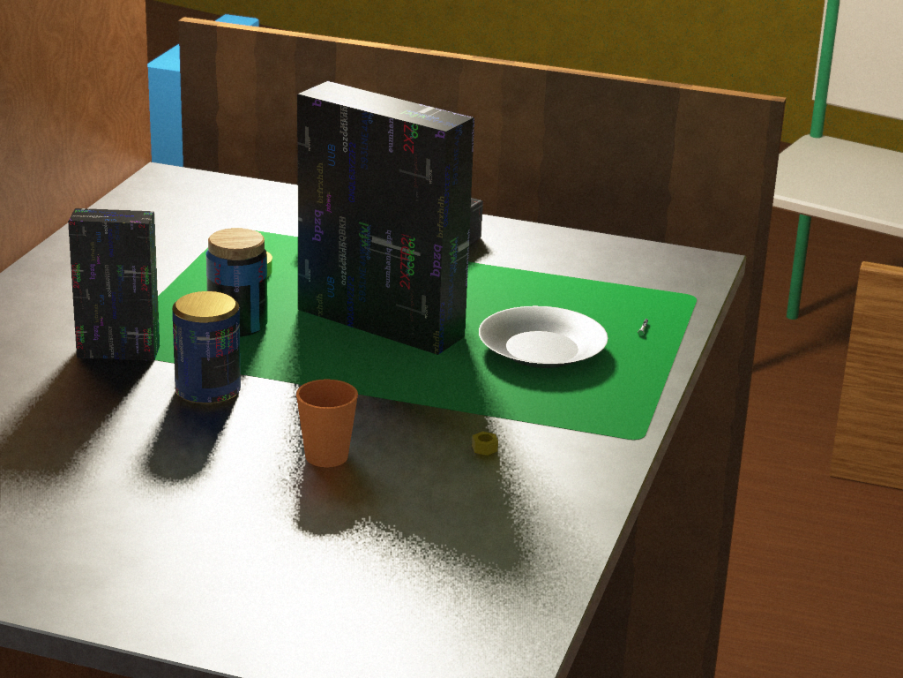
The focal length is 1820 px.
Euclidean the plate seen at (x=542, y=335)–the jar seen at (x=240, y=274) (m): 0.38
the plate seen at (x=542, y=335) distance from lens (m): 2.23
the nut seen at (x=485, y=443) to the point at (x=50, y=359) dist (m): 0.54
the point at (x=78, y=252) to the can seen at (x=206, y=347) dist (m): 0.20
